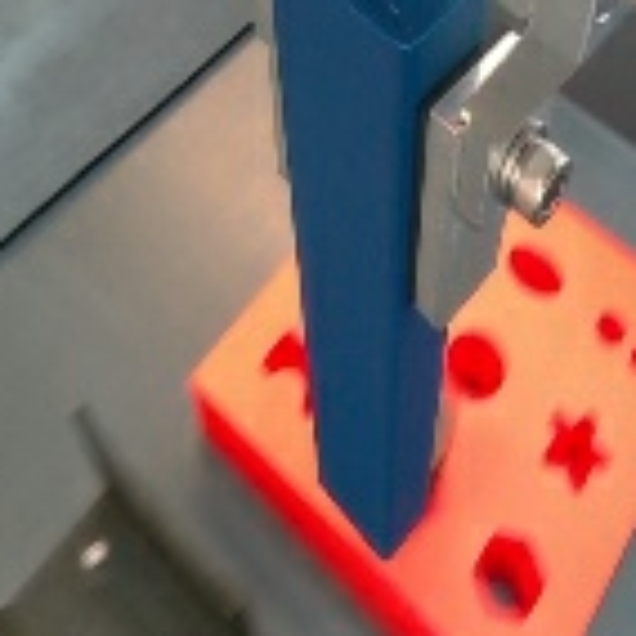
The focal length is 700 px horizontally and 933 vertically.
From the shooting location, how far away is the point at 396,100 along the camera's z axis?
11.2 centimetres

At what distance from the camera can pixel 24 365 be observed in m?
0.467

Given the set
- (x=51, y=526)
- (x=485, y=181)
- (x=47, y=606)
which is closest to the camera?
(x=485, y=181)

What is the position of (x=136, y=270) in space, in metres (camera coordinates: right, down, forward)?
(-0.127, -0.025, 0.500)

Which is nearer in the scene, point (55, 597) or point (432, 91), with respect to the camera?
point (432, 91)

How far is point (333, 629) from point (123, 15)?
38.2cm

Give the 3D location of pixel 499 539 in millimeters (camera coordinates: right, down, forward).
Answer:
(97, 88, 365)

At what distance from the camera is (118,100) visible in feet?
1.798

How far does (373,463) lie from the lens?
18.8 cm

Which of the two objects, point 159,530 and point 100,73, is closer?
point 159,530

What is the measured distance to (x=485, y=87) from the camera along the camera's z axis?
108mm

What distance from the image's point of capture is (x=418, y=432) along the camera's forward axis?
7.45 inches

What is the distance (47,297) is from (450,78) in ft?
1.408

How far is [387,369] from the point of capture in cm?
15.7

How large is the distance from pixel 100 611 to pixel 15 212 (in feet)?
0.772

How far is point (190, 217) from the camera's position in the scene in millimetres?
521

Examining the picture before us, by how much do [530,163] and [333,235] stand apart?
0.161 feet

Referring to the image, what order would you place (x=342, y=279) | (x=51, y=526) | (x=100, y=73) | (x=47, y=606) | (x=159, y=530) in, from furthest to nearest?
(x=100, y=73), (x=51, y=526), (x=47, y=606), (x=159, y=530), (x=342, y=279)

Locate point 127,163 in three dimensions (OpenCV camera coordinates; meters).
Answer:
(-0.145, -0.089, 0.544)

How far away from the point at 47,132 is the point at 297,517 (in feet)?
0.957

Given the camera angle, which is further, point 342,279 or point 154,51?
point 154,51

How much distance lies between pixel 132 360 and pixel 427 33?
0.391 m

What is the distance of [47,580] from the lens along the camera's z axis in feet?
1.302
